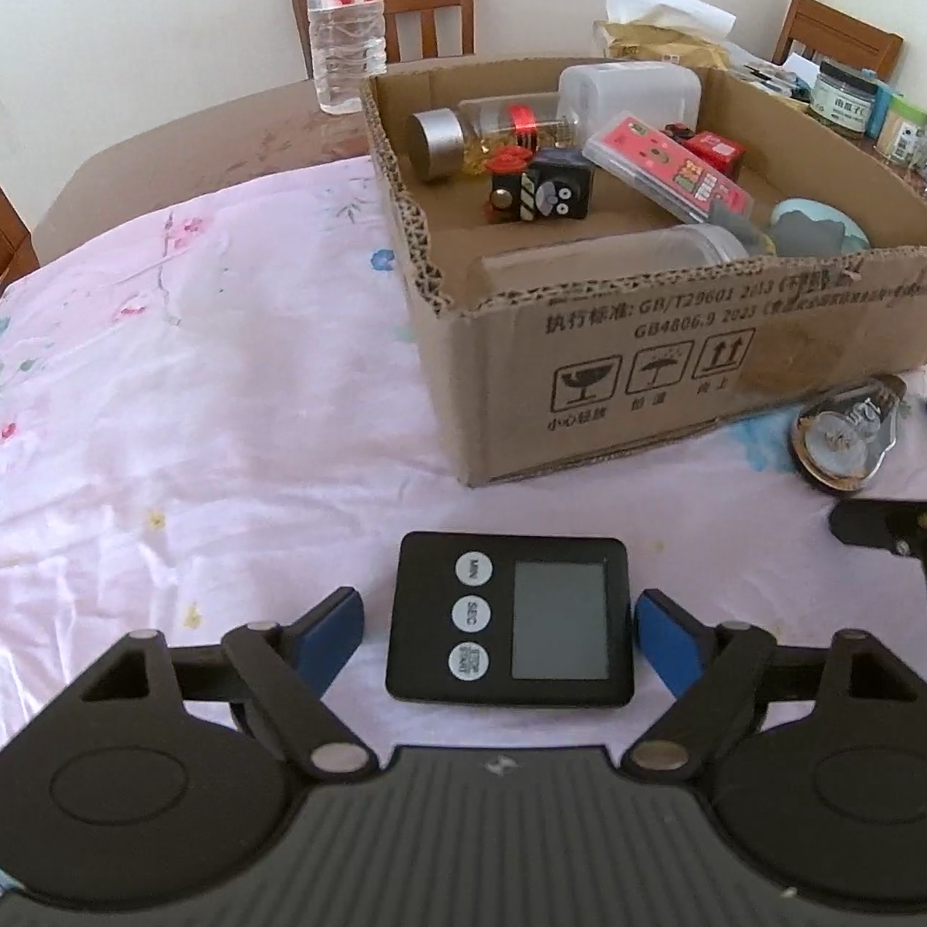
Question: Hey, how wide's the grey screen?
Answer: 0.026 meters

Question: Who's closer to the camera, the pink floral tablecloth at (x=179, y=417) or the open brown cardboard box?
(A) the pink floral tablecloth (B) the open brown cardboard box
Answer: (B) the open brown cardboard box

